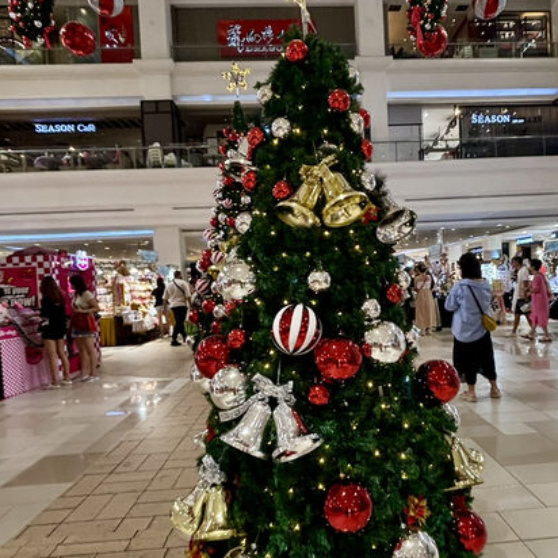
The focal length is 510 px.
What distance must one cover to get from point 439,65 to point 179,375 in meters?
15.3

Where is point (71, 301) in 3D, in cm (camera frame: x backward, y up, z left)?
(-886, -39, 342)

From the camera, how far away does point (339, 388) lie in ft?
5.70

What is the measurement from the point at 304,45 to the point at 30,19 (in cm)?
475

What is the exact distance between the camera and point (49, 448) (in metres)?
4.41

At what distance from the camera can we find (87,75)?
18243mm

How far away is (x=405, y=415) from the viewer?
178 centimetres

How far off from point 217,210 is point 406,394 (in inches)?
140

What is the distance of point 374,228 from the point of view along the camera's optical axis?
186cm

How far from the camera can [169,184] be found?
16340 mm

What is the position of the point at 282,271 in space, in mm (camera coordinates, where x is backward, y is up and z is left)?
(-1756, 24, -17)

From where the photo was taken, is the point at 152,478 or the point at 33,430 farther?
the point at 33,430

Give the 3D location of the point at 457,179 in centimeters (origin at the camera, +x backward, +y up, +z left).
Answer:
(-1608, 323, -580)

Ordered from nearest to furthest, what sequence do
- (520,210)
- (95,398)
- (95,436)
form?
(95,436)
(95,398)
(520,210)

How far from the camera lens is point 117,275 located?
47.9 ft

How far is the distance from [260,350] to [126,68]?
18.6m

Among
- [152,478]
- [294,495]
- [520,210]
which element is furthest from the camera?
[520,210]

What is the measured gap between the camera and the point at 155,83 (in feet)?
58.8

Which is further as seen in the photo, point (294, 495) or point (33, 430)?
point (33, 430)

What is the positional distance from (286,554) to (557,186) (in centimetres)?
1731

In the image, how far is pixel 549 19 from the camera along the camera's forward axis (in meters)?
18.6

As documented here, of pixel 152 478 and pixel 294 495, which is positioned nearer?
pixel 294 495

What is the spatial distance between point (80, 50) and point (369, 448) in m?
6.97
